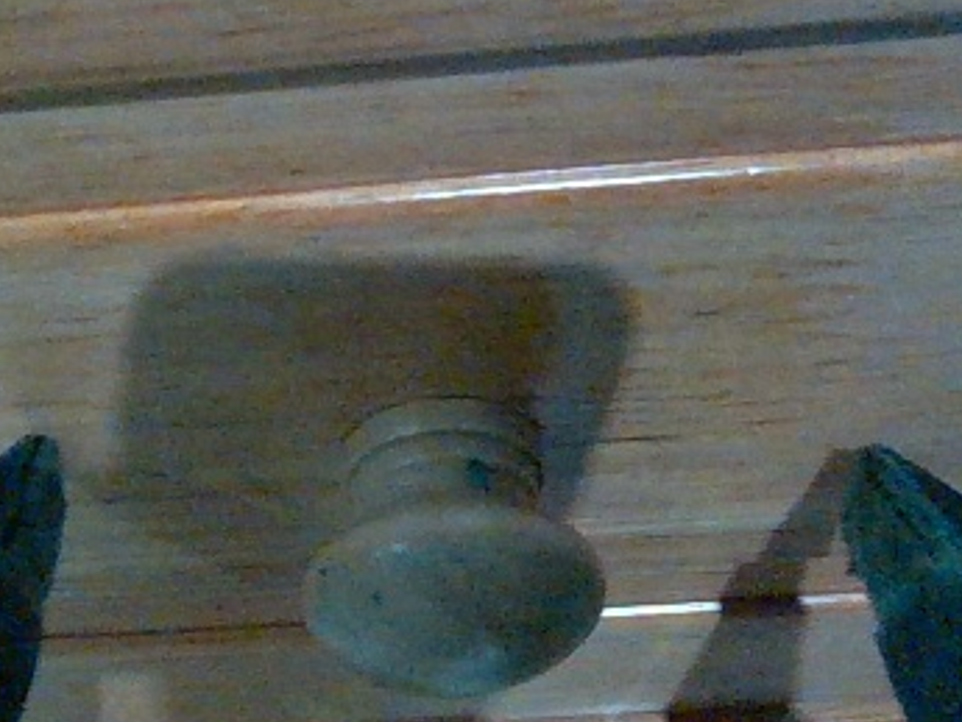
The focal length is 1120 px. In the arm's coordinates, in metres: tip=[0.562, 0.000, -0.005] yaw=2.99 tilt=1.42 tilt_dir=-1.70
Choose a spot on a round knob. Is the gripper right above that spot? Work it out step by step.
Round knob: pixel (453, 595)
Where the gripper would land: (448, 484)
Gap right in the picture: about -0.001 m
Gap up in the picture: about -0.014 m
Picture right, in the arm's axes = (cos(yaw), sin(yaw)) = (cos(2.99), sin(2.99)) = (-0.989, 0.151)
Picture up, in the arm's axes = (-sin(yaw), cos(yaw)) = (-0.151, -0.989)
Move = gap right * picture right + gap up * picture up = -0.001 * (-0.989, 0.151) + (-0.014) * (-0.151, -0.989) = (0.003, 0.014) m
Target = tip + move = (0.562, 0.000) + (0.003, 0.014) = (0.565, 0.014) m
Distance to move = sqrt(0.003^2 + 0.014^2) = 0.014 m
Lined up (within 0.02 m)? 0.014 < 0.02, so yes
